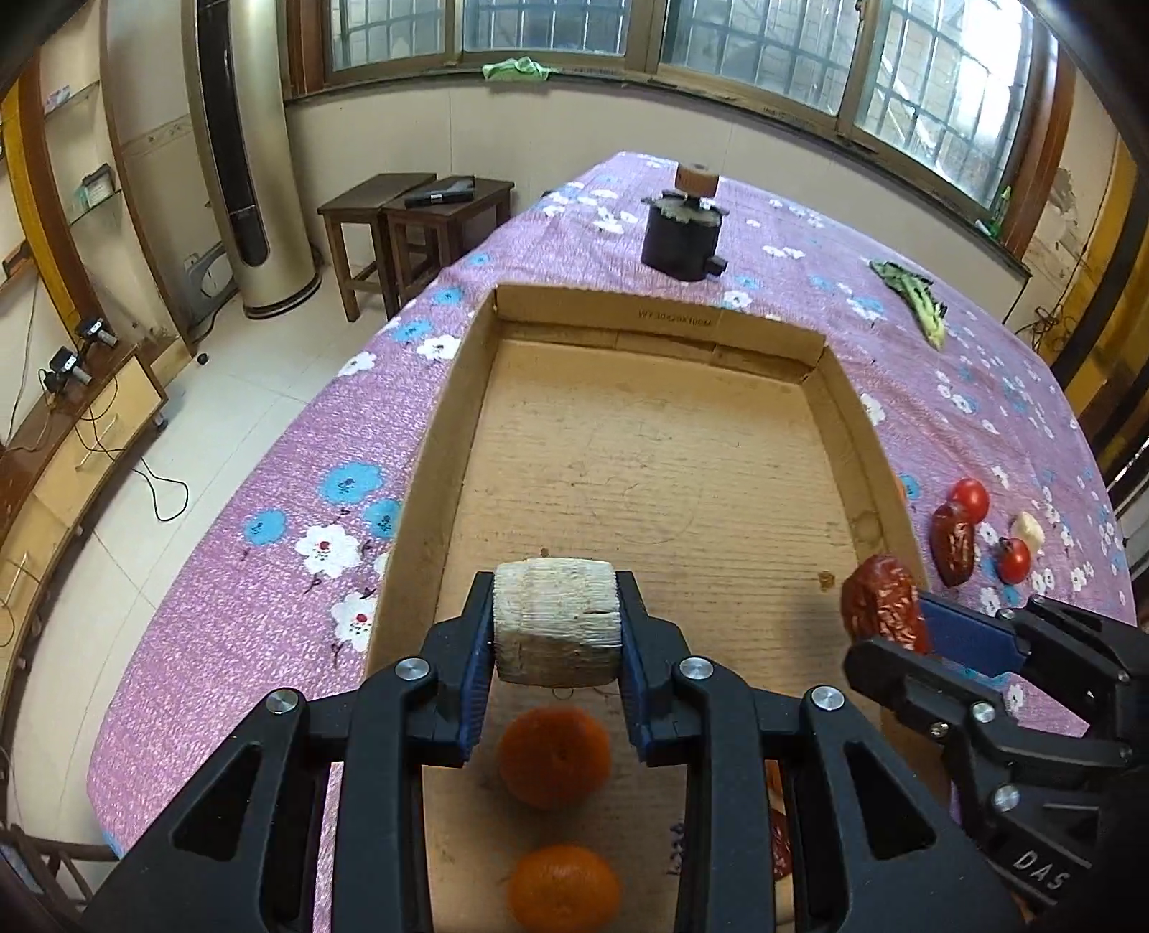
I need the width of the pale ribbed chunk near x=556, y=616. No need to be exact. Maybe 0.03m.
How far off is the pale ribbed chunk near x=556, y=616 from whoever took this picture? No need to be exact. About 0.10m from the camera.
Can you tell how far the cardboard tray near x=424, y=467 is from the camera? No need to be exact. I'd say 0.15m.
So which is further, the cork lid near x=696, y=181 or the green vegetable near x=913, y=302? The green vegetable is further away.
